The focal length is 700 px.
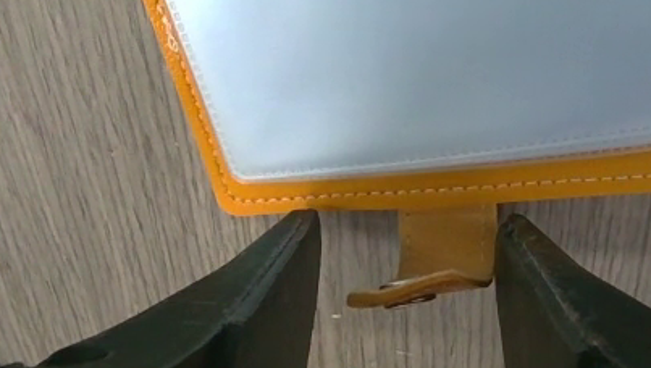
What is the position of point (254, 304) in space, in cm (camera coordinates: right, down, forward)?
(-0.9, 1.6, 9.6)

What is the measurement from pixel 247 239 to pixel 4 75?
6.3 cm

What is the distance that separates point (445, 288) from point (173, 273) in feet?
0.226

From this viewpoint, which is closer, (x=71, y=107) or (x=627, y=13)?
(x=627, y=13)

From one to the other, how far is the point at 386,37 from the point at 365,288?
0.071 meters

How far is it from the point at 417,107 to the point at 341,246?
4.9 cm

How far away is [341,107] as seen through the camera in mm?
130

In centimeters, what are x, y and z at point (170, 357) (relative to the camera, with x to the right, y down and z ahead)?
(-1.6, 1.8, 7.6)

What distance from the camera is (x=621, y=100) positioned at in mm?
117

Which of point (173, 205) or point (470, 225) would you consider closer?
point (470, 225)

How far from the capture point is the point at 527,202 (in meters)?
0.147

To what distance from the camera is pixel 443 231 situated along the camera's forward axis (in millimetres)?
147

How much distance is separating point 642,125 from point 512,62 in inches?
1.05

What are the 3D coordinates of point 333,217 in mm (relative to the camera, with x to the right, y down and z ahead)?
(2, 7, 159)

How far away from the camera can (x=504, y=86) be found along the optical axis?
120mm

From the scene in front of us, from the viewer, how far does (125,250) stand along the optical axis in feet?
0.582

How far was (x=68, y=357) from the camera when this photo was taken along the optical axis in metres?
0.078

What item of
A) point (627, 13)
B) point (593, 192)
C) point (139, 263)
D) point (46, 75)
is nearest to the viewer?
point (627, 13)

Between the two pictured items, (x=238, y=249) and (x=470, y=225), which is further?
(x=238, y=249)

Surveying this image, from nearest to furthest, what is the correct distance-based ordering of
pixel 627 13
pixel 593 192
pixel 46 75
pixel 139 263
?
pixel 627 13, pixel 593 192, pixel 46 75, pixel 139 263

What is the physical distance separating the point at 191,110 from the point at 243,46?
0.023 meters

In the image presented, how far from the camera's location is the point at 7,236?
0.182 metres

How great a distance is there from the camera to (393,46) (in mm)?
121
